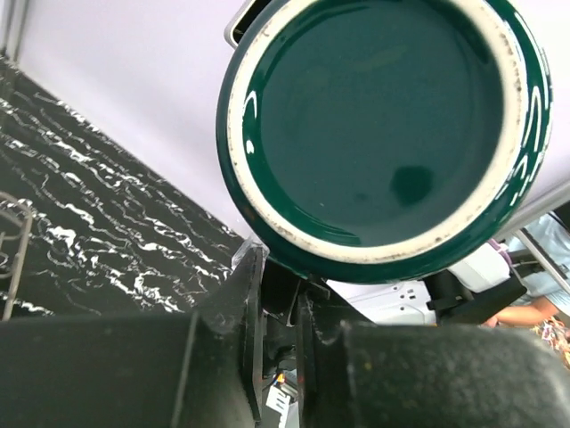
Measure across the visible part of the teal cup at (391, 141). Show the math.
True size ~ 7.8 cm
Edge pixels: (217, 141), (547, 141)
Size in the image = 547 - 217 = 330 px
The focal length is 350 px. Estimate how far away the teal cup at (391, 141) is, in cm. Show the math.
Depth = focal length * true size / size in the image = 350 * 7.8 / 330 = 8.3 cm
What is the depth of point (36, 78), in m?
0.725
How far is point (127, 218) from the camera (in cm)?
65.0
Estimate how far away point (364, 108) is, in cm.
8.3
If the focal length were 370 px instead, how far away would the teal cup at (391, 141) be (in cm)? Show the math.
Depth = focal length * true size / size in the image = 370 * 7.8 / 330 = 8.7 cm
